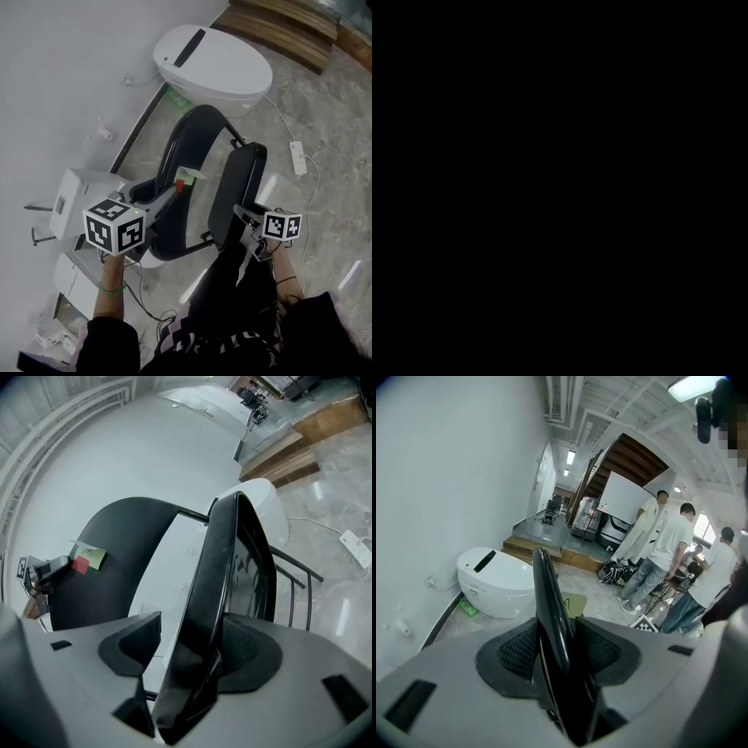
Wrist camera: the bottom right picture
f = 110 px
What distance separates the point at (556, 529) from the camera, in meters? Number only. 3.094
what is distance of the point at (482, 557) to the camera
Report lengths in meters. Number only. 0.738
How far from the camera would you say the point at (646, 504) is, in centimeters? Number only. 191.7
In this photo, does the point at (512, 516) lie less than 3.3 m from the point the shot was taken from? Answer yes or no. Yes
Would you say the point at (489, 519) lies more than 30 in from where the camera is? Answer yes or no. Yes
